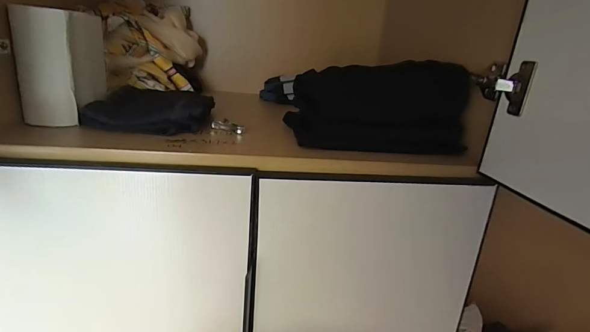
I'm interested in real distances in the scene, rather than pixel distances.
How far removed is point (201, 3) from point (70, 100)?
1.611 ft

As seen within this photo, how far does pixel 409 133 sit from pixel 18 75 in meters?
0.565

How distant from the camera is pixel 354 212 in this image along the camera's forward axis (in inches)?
27.21

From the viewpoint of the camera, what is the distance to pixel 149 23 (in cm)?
73.6

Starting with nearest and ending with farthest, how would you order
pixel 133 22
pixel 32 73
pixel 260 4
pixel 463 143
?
1. pixel 32 73
2. pixel 463 143
3. pixel 133 22
4. pixel 260 4

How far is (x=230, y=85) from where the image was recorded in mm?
919

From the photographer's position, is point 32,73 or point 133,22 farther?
point 133,22

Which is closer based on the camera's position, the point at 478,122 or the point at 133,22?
the point at 478,122

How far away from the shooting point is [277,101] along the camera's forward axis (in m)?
0.833

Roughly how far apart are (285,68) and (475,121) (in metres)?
0.530

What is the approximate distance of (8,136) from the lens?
1.550ft

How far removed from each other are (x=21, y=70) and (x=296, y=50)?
59.7 centimetres

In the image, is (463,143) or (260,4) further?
(260,4)

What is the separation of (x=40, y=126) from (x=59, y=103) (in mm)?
43

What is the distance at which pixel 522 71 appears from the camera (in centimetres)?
41.9

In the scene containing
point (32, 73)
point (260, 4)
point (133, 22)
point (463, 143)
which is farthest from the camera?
point (260, 4)

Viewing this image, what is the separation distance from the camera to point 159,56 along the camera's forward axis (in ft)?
2.247

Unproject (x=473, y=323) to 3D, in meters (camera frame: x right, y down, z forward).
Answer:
(0.559, 0.493, 1.136)

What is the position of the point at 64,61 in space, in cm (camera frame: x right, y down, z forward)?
(-30.1, -13.6, 47.2)

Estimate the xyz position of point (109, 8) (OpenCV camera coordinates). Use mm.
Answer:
(-353, -299, 690)

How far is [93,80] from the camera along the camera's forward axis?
546 millimetres

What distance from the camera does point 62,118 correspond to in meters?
0.489

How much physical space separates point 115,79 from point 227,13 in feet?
1.186
